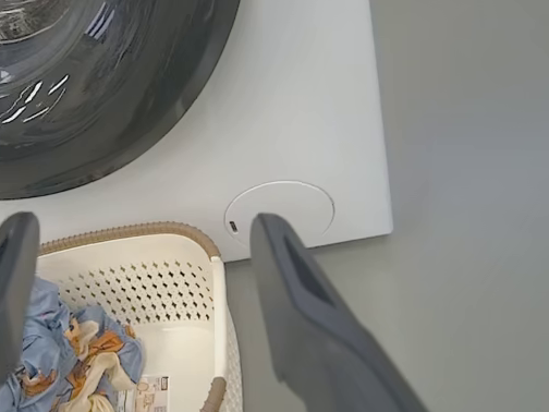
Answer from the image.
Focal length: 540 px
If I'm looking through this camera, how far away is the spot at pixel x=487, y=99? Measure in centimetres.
The spot at pixel x=487, y=99 sits about 68.9 centimetres away.
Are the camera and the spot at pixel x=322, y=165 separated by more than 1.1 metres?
Nope.
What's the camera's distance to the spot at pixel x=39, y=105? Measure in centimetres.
Approximately 38.2 centimetres.
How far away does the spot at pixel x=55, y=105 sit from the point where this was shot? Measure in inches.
The depth is 14.9 inches.
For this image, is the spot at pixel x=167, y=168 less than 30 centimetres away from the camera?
Nope.
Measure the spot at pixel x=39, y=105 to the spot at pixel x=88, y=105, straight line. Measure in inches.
1.7 inches
